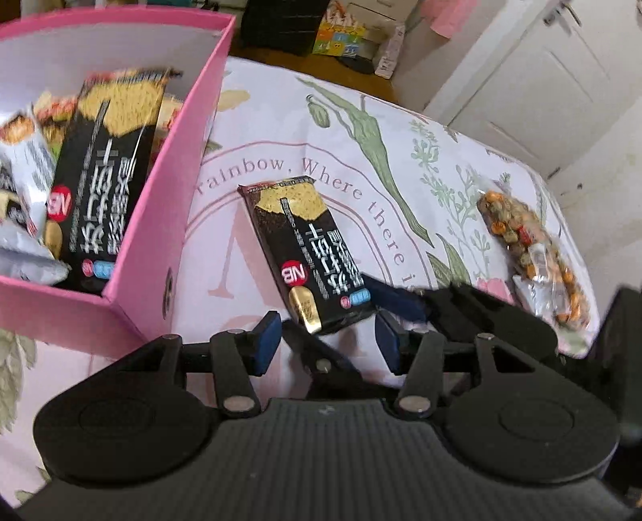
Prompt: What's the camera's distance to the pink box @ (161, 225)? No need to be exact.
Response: 9 centimetres

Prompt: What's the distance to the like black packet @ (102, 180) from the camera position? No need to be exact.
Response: 10 centimetres

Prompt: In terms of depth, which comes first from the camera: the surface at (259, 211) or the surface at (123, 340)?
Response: The surface at (123, 340)

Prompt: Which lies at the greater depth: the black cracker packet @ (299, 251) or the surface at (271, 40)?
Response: The surface at (271, 40)

